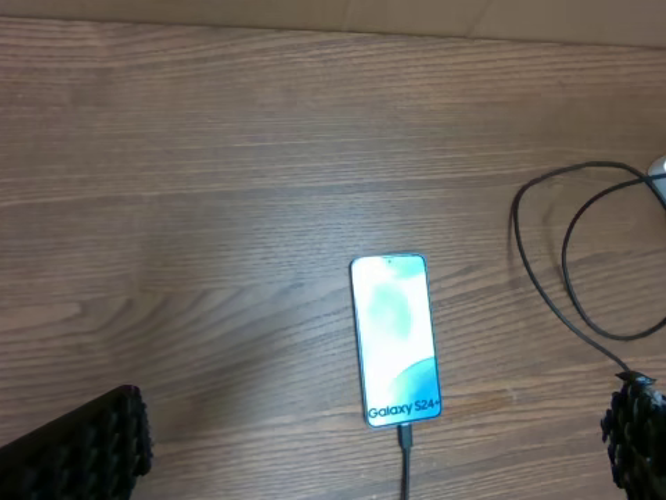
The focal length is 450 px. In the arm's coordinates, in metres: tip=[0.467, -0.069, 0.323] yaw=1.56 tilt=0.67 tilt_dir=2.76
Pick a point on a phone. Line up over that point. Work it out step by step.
Phone: pixel (389, 277)
Going straight down, the gripper lands at: (263, 343)
Offset right in the picture ≈ 0.114 m
Offset up in the picture ≈ 0.063 m
Picture right, in the arm's axes = (cos(yaw), sin(yaw)) = (cos(1.56), sin(1.56)) = (0.011, 1.000)
Picture up, in the arm's axes = (-sin(yaw), cos(yaw)) = (-1.000, 0.011)
Move = offset right * picture right + offset up * picture up = 0.114 * (0.011, 1.000) + 0.063 * (-1.000, 0.011) = (-0.062, 0.115) m
New position = tip + move = (0.467, -0.069) + (-0.062, 0.115) = (0.405, 0.046) m
Distance to move = sqrt((-0.062)^2 + 0.115^2) = 0.131 m
Lined up already (within 0.02 m)? 0.131 >= 0.02, so no
